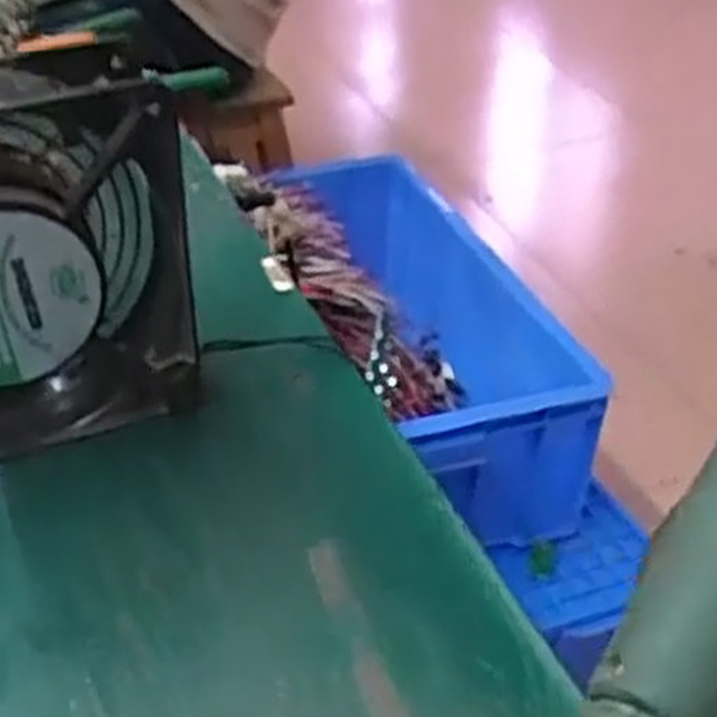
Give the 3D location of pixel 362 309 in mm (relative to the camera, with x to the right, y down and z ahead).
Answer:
(3, -49, 1140)

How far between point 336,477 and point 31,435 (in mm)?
105

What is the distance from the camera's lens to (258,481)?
0.358m

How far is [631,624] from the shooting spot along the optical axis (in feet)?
0.642

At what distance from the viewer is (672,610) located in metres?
0.191

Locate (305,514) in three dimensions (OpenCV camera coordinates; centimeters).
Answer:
(-1.7, 4.9, 34.7)

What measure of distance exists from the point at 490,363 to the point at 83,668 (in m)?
0.857

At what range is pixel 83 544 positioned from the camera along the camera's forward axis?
33.0cm

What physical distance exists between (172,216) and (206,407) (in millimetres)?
72

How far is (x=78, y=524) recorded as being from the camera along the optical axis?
33.8 cm

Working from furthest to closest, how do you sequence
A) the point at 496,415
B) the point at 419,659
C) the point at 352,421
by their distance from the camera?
the point at 496,415
the point at 352,421
the point at 419,659

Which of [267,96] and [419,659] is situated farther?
[267,96]

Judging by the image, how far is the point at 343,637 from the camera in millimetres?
303

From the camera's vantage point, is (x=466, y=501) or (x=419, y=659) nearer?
(x=419, y=659)

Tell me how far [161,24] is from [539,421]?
647 millimetres

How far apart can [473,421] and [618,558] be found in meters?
0.220

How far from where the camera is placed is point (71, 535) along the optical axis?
0.334 metres

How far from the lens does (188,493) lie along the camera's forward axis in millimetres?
351

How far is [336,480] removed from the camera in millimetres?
360

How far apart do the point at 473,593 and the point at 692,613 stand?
0.429ft

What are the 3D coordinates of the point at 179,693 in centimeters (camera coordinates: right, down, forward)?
(-4.7, 8.8, 28.4)

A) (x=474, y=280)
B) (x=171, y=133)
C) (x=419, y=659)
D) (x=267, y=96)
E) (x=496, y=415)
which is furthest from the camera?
(x=267, y=96)
